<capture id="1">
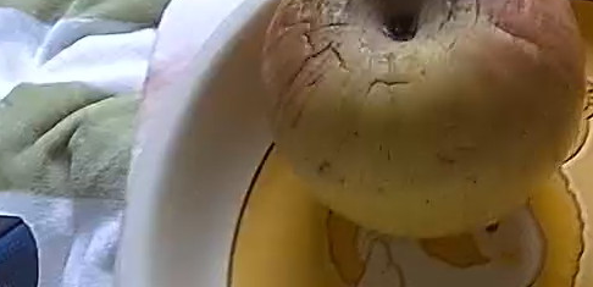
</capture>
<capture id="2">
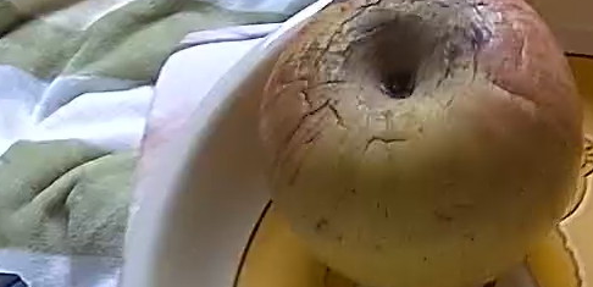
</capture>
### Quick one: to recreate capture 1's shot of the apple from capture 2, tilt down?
yes

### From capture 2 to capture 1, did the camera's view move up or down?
down

